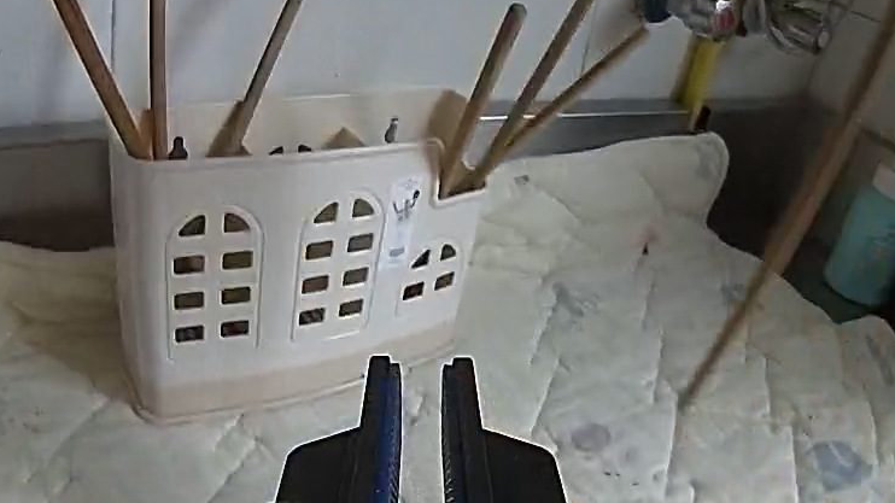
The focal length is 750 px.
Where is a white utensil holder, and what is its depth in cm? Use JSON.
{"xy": [267, 275], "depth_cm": 33.3}
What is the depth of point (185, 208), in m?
0.297
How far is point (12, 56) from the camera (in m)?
0.343
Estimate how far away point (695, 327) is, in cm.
49.4
